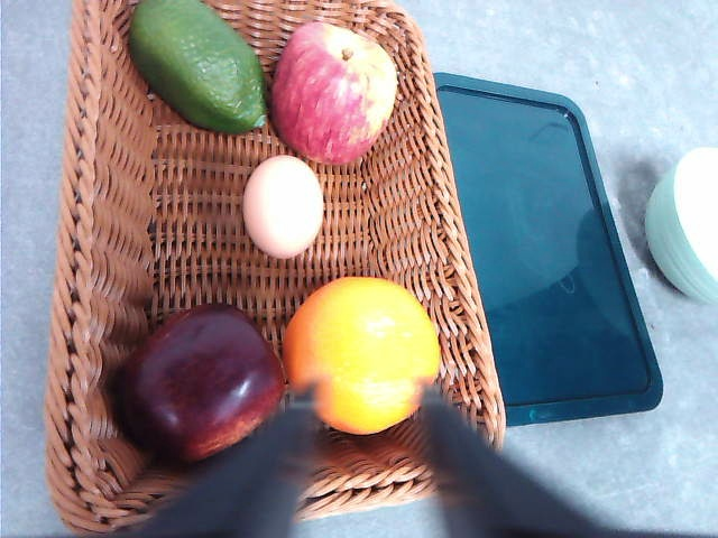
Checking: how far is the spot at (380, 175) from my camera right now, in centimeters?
approximately 32.9 cm

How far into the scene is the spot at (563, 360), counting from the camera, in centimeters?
approximately 35.7 cm

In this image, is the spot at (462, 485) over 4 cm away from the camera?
yes

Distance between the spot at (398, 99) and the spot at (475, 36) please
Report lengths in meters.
approximately 0.171 m

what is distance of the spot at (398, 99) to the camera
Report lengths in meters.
approximately 0.327 m

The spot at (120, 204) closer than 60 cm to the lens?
yes

